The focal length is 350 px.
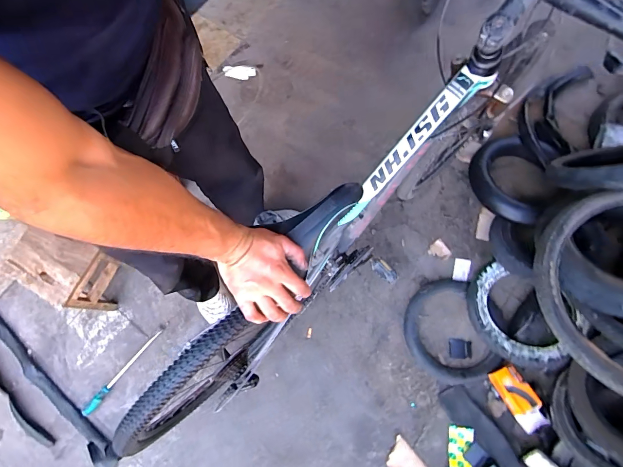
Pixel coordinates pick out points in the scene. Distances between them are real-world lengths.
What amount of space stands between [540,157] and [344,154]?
2.341 feet

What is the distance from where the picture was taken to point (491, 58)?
22.58 inches

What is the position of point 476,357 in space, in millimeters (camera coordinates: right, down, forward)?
(545, 410, 1159)

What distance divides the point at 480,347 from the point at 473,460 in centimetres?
34.8

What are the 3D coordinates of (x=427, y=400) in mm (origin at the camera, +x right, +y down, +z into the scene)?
(385, 553, 1162)

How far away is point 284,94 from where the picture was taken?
1515mm

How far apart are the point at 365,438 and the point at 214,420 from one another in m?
0.500

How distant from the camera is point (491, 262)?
3.996 feet

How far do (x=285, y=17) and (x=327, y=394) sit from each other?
1631 mm

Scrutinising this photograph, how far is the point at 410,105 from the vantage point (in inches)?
55.78

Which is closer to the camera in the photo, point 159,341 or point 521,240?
point 521,240

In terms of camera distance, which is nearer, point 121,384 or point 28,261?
point 28,261

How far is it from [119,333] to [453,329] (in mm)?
1195

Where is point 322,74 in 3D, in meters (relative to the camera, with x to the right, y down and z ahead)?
(0.051, -0.710, 1.565)

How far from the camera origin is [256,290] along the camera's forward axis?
49.1cm

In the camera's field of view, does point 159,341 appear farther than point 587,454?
Yes

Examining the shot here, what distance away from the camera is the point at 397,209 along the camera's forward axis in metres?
1.355

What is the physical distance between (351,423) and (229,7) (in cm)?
187.8

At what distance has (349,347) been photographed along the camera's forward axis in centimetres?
122.2

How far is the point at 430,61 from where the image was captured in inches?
57.14

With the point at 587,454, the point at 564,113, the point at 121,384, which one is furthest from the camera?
the point at 564,113

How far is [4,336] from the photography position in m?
1.285

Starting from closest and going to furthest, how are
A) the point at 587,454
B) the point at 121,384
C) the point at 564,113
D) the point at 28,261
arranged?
the point at 587,454 → the point at 28,261 → the point at 121,384 → the point at 564,113
